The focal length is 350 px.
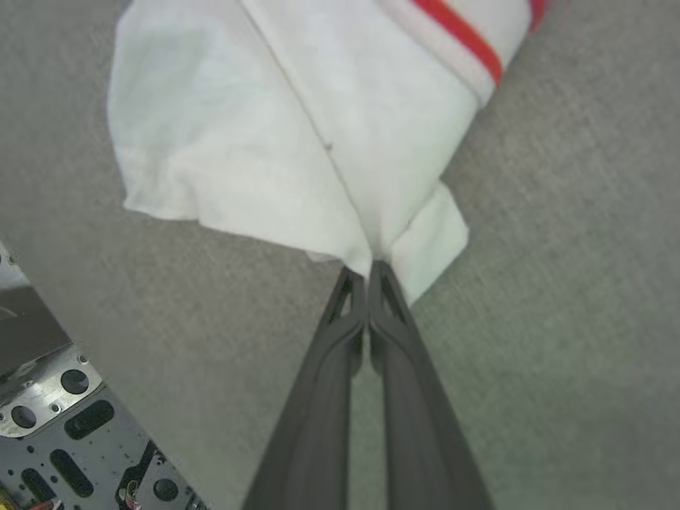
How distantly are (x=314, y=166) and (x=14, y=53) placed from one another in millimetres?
99

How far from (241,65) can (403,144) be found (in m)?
0.050

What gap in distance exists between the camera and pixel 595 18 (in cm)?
8.6

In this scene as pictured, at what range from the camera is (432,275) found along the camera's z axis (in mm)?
97

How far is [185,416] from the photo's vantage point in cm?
11.7

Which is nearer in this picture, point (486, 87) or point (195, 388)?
point (486, 87)

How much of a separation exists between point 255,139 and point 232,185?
15 mm

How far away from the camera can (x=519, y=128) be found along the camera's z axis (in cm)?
9.1

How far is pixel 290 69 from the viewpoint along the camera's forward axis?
9.7cm

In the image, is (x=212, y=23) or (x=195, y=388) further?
(x=195, y=388)

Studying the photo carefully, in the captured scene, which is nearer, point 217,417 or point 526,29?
point 526,29

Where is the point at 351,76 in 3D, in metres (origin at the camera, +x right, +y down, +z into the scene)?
(0.003, -0.049, 0.094)

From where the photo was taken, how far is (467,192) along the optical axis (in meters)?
0.094

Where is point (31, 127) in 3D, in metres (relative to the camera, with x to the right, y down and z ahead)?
(-0.094, -0.039, 0.106)

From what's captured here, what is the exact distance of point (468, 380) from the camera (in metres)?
0.103

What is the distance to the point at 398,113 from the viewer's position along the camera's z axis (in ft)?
0.307

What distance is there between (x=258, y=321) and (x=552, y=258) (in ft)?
0.294

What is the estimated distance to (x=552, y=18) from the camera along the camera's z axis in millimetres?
86

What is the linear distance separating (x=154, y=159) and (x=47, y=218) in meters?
0.044

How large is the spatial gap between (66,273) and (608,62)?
0.173 m

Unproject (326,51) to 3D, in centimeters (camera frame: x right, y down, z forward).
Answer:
(-0.4, -5.6, 9.4)
